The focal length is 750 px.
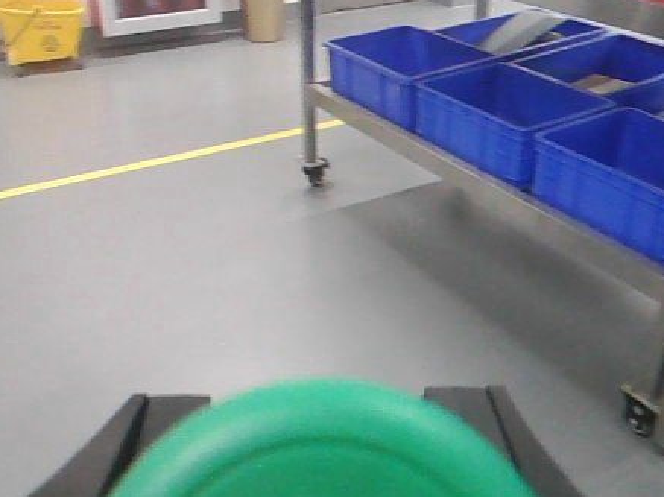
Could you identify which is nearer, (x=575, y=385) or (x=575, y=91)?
(x=575, y=385)

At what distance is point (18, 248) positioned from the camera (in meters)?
2.30

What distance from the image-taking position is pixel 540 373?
5.880 feet

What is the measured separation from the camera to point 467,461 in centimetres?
7.8

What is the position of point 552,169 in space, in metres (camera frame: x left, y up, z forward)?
(-0.484, 0.174, 1.674)

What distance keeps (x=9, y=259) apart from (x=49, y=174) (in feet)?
2.01

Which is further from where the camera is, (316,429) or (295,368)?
(295,368)

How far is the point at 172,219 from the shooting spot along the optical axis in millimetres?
2464

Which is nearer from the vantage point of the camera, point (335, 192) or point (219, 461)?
point (219, 461)

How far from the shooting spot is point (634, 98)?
1.95 m

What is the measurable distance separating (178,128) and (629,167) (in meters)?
1.93

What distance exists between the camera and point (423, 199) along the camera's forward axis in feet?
8.48

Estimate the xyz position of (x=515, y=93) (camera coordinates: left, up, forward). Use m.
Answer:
(-0.512, 0.433, 2.121)

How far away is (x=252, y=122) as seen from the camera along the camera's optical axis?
3243mm

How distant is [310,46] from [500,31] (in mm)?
651

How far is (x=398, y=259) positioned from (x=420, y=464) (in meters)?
2.18

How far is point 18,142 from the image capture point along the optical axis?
118.69 inches

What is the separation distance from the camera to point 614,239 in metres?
1.58

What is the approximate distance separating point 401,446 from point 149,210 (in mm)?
2521

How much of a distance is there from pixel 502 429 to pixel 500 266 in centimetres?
215.0

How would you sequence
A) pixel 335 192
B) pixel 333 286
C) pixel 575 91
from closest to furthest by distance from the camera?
pixel 575 91
pixel 333 286
pixel 335 192

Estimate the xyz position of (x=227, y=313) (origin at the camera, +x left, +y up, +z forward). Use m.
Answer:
(0.282, -0.176, 2.013)

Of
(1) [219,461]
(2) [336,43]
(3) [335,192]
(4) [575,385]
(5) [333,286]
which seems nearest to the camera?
(1) [219,461]
